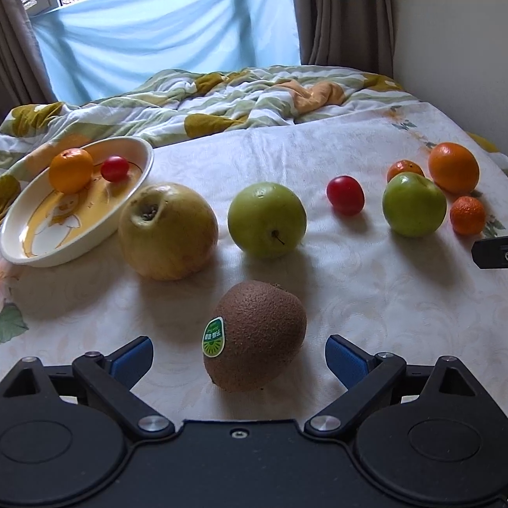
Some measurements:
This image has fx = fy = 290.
gripper opening for the kiwi (centimeters):
4.5
depth order the kiwi vs the orange at column 70, row 170 - farther:
orange
camera depth of the white plate (centimeters):
29.1
